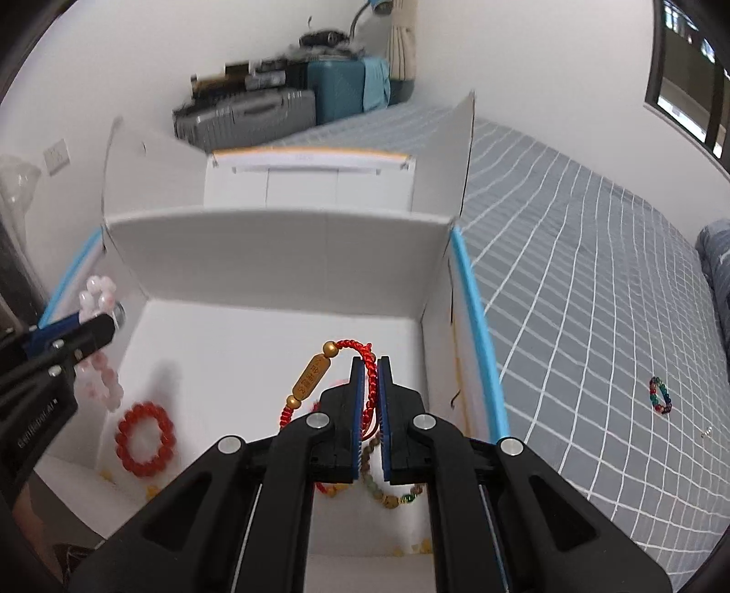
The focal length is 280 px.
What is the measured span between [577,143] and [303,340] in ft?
3.789

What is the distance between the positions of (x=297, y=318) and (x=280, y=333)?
24 mm

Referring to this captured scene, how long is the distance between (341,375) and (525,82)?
118.6 centimetres

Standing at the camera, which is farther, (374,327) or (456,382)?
(374,327)

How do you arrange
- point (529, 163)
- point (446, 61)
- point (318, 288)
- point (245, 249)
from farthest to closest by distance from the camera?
point (446, 61), point (529, 163), point (318, 288), point (245, 249)

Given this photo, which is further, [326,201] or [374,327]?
[326,201]

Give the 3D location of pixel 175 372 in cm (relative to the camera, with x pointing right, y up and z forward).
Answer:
(-19.4, -7.4, 21.9)

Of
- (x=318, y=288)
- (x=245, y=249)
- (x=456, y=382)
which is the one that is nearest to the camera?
(x=456, y=382)

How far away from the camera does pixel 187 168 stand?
1.059 feet

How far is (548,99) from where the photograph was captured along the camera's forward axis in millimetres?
706

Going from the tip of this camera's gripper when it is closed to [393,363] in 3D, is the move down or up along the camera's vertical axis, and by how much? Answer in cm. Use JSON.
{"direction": "down", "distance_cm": 2.4}

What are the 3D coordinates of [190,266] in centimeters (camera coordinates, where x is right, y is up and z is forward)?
(-17.6, 3.0, 22.9)

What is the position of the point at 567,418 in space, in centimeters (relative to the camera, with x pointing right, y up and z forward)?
(20.0, -12.4, 21.7)

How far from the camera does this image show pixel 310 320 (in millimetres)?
275

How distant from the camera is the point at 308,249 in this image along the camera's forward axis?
8.60 inches

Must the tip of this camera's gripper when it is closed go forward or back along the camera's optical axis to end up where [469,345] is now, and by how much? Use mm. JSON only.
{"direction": "forward", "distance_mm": 19}

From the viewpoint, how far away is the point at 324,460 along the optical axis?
0.205 ft

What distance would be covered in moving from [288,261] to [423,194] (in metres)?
0.195

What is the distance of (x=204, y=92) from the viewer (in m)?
0.578

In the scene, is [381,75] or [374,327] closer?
[374,327]

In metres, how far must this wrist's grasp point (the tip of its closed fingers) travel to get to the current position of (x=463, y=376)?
0.057

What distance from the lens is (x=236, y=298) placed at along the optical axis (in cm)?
26.4

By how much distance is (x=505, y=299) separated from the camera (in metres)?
0.329

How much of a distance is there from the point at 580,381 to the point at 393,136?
80.6 centimetres

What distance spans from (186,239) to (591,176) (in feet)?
3.793

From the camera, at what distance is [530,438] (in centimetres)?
20.5

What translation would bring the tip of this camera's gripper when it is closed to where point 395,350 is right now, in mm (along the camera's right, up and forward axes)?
(21, -14, 131)
